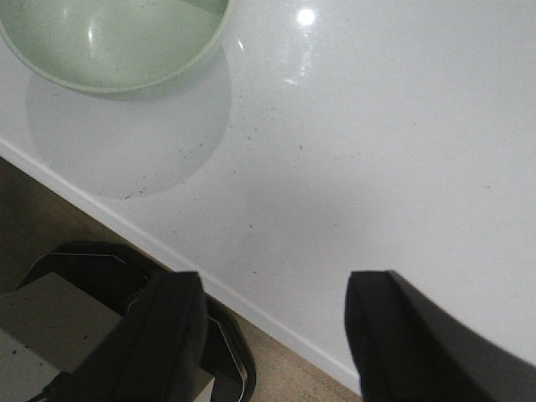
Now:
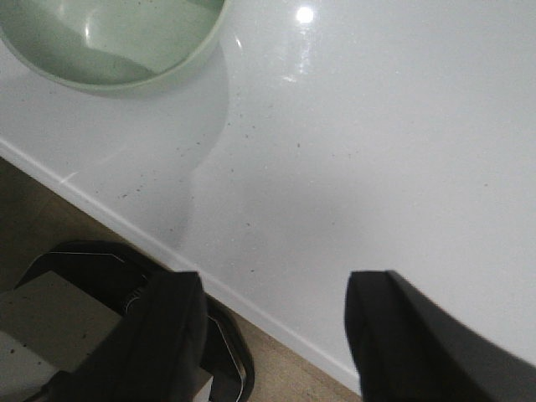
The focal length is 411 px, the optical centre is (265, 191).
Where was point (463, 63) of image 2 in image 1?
[464, 65]
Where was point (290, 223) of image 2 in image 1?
[291, 224]
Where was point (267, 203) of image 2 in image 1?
[269, 204]
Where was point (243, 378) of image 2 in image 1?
[244, 380]
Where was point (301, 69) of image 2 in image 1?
[302, 71]
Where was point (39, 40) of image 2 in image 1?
[43, 43]
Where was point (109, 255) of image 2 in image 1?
[110, 256]
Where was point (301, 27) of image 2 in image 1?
[303, 29]
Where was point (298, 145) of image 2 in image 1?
[300, 147]
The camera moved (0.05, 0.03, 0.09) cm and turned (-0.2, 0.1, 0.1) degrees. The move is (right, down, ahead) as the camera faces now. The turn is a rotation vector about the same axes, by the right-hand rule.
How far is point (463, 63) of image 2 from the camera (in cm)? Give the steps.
Same point in image 1: (464, 65)
Lens distortion: small
With the camera's turn undone = (464, 65) rotated by (0.2, -0.1, -0.1) degrees = (463, 63)
Shift in x = 463 - 463 = 0 px, too small to triangulate
Depth by eye ≈ 28.8 cm
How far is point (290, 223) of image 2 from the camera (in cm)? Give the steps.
Same point in image 1: (291, 224)
Lens distortion: small
With the camera's turn undone = (291, 224) rotated by (0.2, -0.1, -0.1) degrees = (290, 223)
Shift in x = 290 - 290 = 0 px, too small to triangulate
Depth by eye ≈ 26.8 cm
